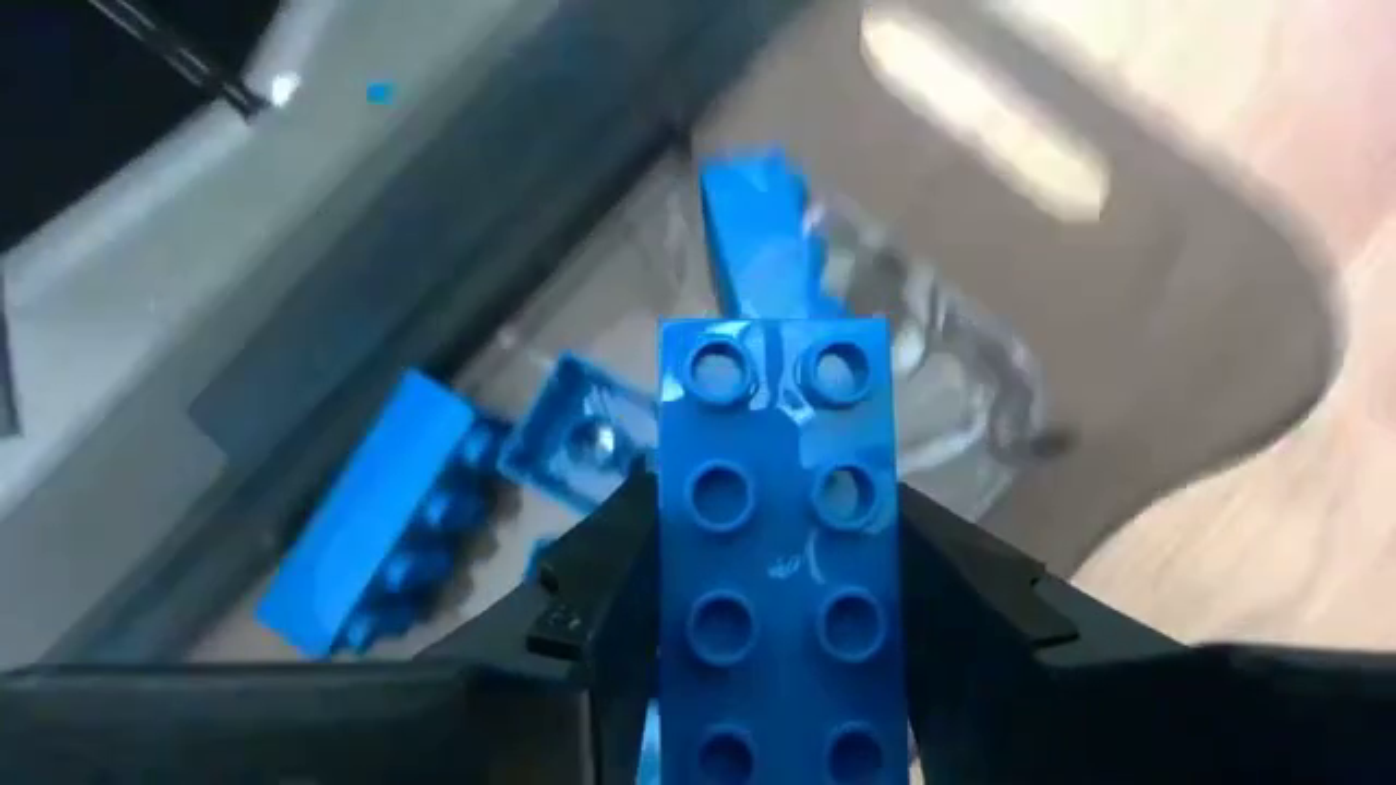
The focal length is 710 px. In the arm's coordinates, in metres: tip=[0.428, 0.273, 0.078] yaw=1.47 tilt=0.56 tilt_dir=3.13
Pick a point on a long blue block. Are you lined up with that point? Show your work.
Long blue block: pixel (777, 513)
Going straight down, the gripper lands at: (769, 522)
Offset right in the picture ≈ 0.000 m
Offset up in the picture ≈ 0.000 m
Picture right, in the arm's axes = (cos(yaw), sin(yaw)) = (cos(1.47), sin(1.47)) = (0.101, 0.995)
Picture up, in the arm's axes = (-sin(yaw), cos(yaw)) = (-0.995, 0.101)
Move = offset right × picture right + offset up × picture up = 0.000 × (0.101, 0.995) + 0.000 × (-0.995, 0.101) = (0.000, 0.000) m
Target = tip + move = (0.428, 0.273) + (0.000, 0.000) = (0.428, 0.273) m
Length of the move = √(0.000² + 0.000²) = 0.000 m
Lined up (within 0.02 m)? 0.000 < 0.02, so yes
